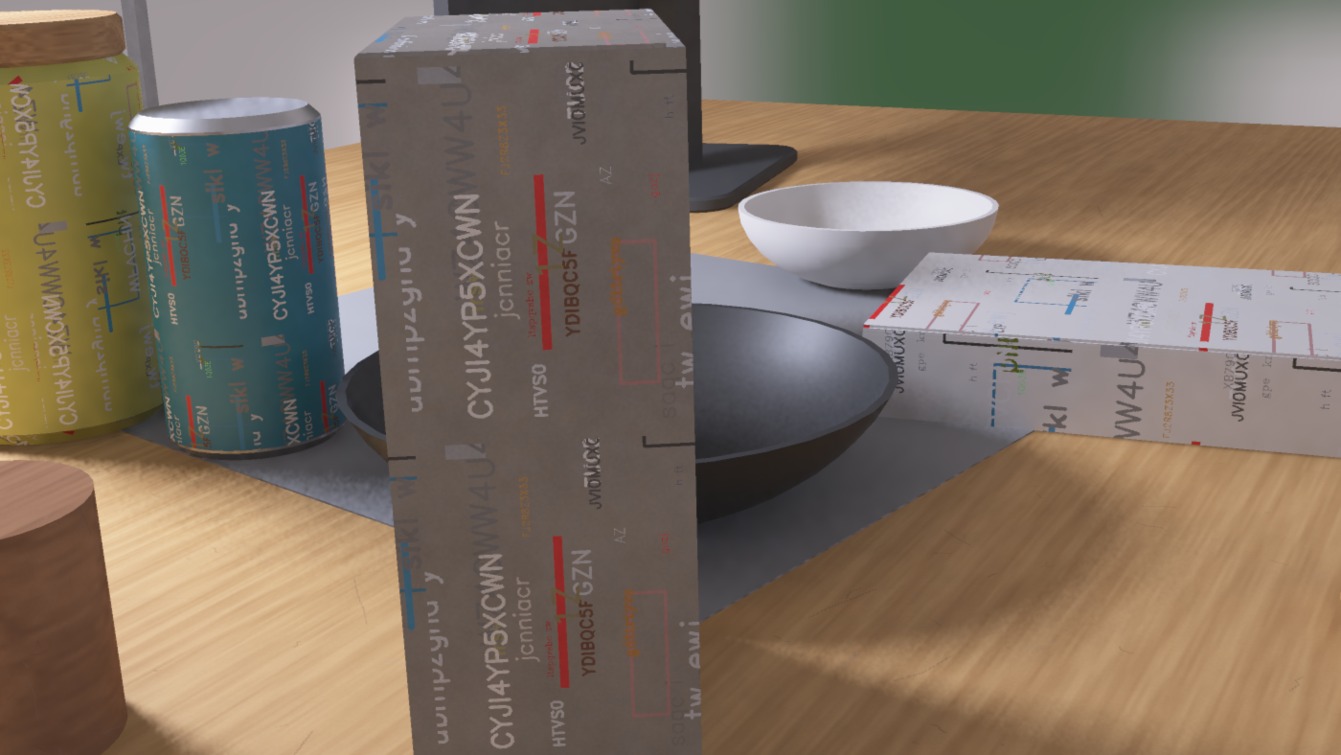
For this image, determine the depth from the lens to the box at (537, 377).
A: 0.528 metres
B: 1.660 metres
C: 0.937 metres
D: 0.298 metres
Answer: D
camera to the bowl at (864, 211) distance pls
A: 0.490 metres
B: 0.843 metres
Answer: B
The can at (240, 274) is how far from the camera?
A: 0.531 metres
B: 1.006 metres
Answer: A
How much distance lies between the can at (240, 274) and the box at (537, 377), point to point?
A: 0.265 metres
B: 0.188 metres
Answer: A
